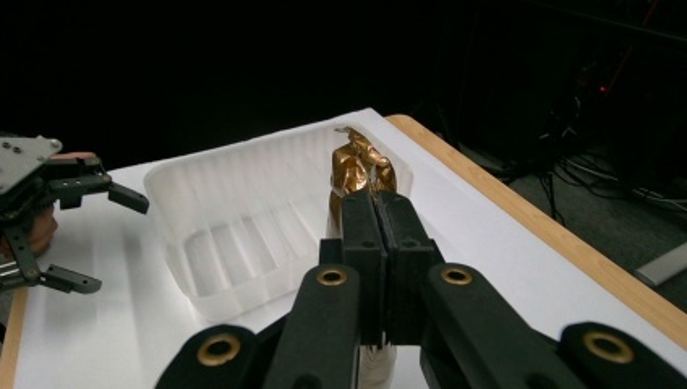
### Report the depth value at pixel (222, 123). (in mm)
1339 mm

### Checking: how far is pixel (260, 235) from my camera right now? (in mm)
399 mm

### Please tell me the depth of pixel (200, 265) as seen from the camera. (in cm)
36.5 cm

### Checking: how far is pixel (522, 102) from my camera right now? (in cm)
149.9 cm

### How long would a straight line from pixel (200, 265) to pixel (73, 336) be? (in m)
0.116 m

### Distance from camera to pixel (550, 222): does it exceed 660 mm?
no

